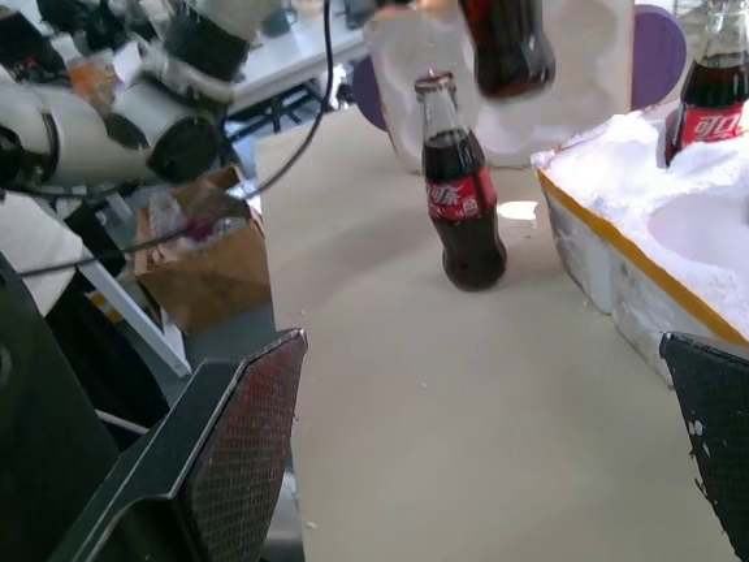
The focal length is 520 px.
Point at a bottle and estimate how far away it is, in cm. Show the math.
Position in the image: (458, 178)
Opposite edges: (440, 73), (477, 289)
Apparent size = sqrt((477 - 440)^2 + (289 - 73)^2) = 219 px
Actual size ≈ 17.3 cm
Depth = focal length * actual size / apparent size = 520 * 17.3 / 219 = 41.1 cm
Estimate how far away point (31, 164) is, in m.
0.338
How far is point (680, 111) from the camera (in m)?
0.362
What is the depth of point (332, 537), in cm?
32.6
